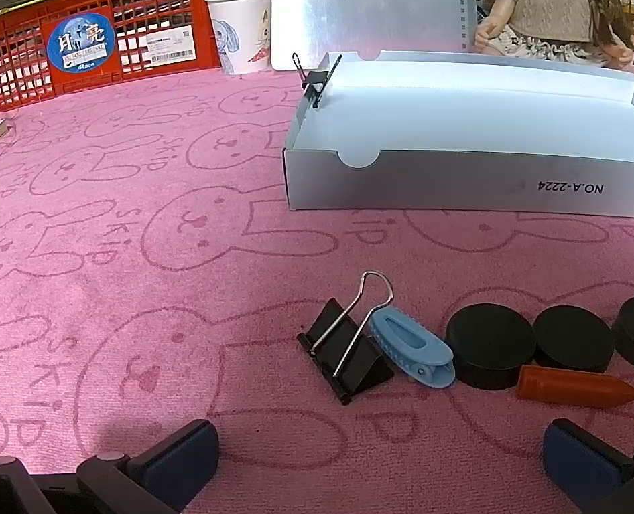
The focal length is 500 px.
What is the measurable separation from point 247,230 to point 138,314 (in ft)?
0.238

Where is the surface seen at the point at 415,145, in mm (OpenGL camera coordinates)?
(62, 73, -314)

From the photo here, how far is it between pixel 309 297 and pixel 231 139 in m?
0.189

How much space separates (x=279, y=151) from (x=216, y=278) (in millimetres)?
133

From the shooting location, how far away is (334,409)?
0.162 meters

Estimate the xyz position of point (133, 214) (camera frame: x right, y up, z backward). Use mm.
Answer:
(-108, 26, -281)

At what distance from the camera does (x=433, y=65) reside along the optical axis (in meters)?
0.413

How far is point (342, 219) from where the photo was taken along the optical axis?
0.254m

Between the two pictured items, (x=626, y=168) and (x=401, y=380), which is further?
(x=626, y=168)

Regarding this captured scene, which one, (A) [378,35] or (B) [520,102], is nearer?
(B) [520,102]

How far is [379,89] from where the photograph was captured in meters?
0.414

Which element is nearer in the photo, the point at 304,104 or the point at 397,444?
the point at 397,444

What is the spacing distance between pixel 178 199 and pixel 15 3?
0.504 metres

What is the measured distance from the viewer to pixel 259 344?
18.9 centimetres

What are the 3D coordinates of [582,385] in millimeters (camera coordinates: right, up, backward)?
(88, -42, -146)

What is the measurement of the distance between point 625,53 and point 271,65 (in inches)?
15.03

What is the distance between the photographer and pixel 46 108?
535 millimetres

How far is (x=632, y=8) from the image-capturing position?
495 millimetres

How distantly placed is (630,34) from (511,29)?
143 mm

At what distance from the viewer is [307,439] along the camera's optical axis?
154mm

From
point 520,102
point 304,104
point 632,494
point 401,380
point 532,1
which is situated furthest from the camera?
point 532,1

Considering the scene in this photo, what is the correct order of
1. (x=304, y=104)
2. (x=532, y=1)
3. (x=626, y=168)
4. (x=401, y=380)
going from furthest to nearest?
(x=532, y=1) > (x=304, y=104) > (x=626, y=168) > (x=401, y=380)

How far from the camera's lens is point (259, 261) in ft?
0.761
